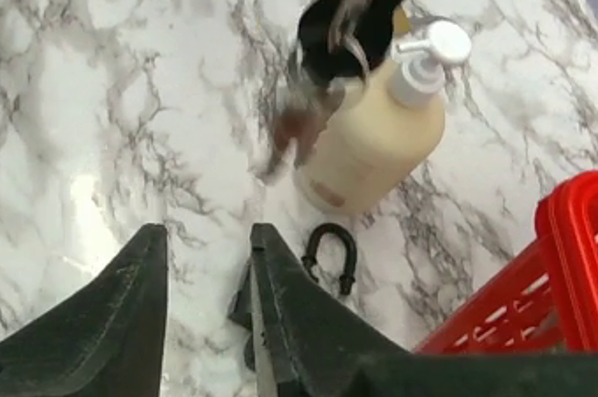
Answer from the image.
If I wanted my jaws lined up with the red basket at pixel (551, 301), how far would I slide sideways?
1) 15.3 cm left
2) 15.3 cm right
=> 2)
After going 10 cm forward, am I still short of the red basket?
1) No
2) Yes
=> 1)
